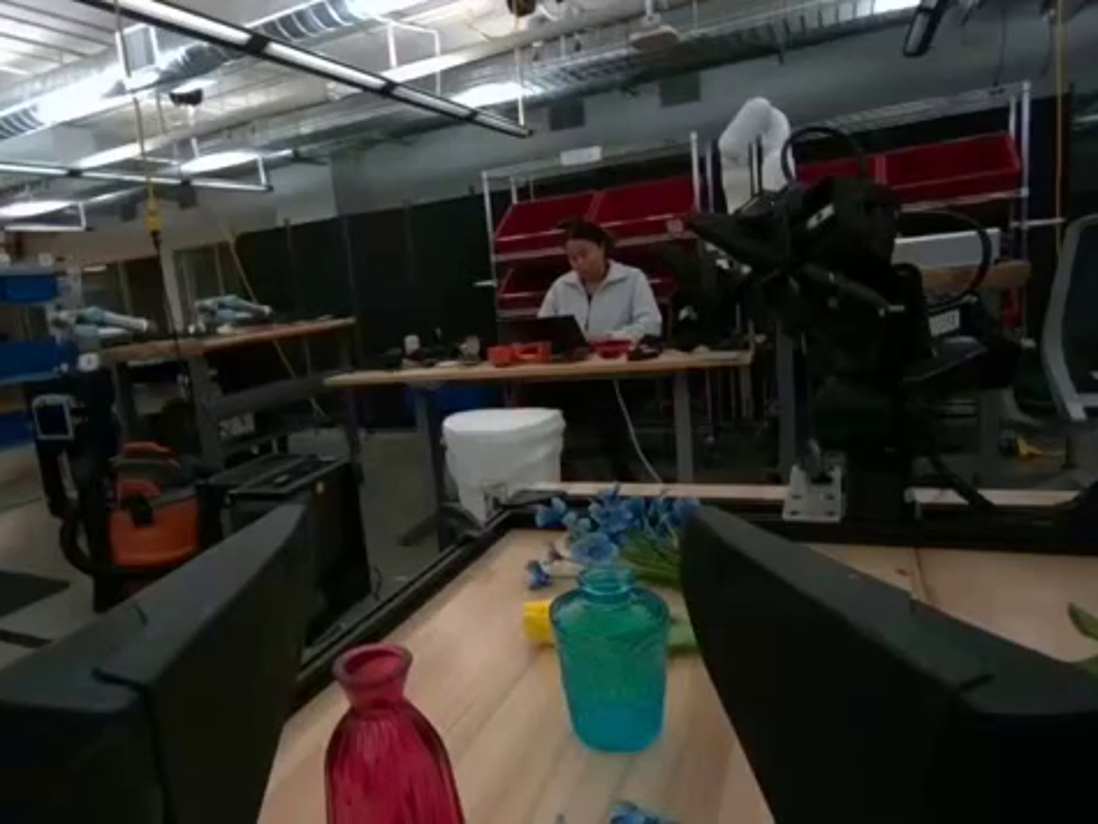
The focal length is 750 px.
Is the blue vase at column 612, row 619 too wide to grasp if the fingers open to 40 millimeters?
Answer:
yes
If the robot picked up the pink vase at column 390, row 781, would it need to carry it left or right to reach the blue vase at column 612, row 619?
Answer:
right
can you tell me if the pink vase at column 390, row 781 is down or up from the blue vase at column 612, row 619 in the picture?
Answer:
down
